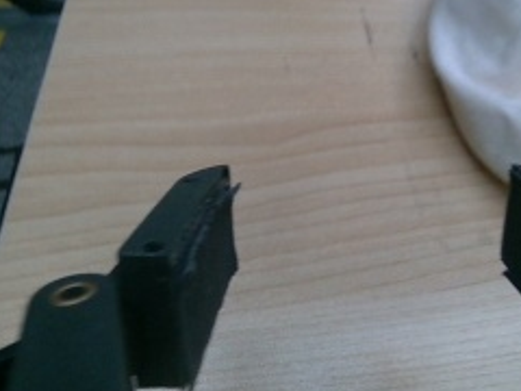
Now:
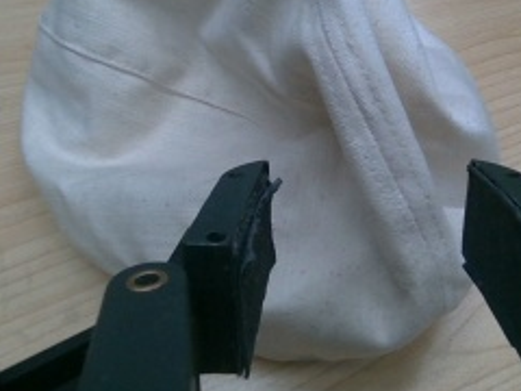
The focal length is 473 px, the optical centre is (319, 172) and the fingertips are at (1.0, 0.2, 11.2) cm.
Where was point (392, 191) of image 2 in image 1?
out of view
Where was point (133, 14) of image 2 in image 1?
out of view
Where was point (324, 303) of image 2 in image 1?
out of view
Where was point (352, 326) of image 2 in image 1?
out of view
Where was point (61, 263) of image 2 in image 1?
[466, 187]
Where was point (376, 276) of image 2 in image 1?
out of view
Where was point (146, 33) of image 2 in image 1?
out of view
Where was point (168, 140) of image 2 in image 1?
out of view
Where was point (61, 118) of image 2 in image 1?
[472, 50]
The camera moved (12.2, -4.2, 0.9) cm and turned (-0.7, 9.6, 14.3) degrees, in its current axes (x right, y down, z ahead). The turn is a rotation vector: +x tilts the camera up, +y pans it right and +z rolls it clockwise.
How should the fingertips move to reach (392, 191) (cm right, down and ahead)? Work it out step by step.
In image 1: out of view, so can't triangulate
Depth ≈ 12.2 cm
Right of the camera = (x − centre x) × depth / focal length = (392 − 319) × 12.2 / 473 = 1.9 cm
Down from the camera = (y − centre y) × depth / focal length = (191 − 172) × 12.2 / 473 = 0.5 cm
Offset = (right, down, depth) − fingertips = (1.9, 0.5, 12.2) − (1.0, 0.2, 11.2) = (0.9, 0.3, 1.0) cm
Would the fingertips close on that exact spot? maybe
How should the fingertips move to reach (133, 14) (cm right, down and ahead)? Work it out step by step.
In image 1: out of view, so can't triangulate
Depth ≈ 18.3 cm
Right of the camera = (x − centre x) × depth / focal length = (133 − 319) × 18.3 / 473 = -7.2 cm
Down from the camera = (y − centre y) × depth / focal length = (14 − 172) × 18.3 / 473 = -6.1 cm
Offset = (right, down, depth) − fingertips = (-7.2, -6.1, 18.3) − (1.0, 0.2, 11.2) = (-8.2, -6.3, 7.1) cm
Would the fingertips close on that exact spot? no
